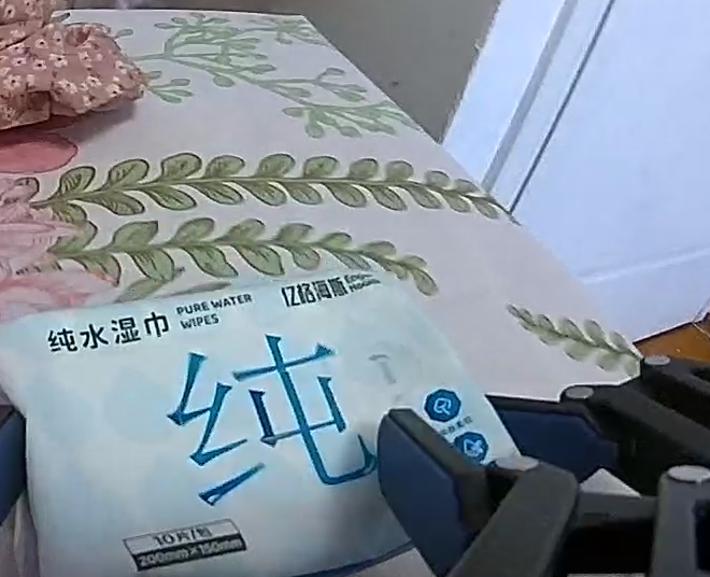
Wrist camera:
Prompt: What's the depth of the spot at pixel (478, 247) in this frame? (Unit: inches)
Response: 13.0in from the camera.

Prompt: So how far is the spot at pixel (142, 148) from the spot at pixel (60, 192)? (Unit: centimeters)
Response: Best guess: 4.4cm.

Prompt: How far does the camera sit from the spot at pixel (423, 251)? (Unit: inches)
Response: 12.3in from the camera.

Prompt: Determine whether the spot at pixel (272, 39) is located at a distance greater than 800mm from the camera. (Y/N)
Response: N.

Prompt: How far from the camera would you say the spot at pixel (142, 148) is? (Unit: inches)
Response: Looks like 11.8in.

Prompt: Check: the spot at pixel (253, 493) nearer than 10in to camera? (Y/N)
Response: Y.

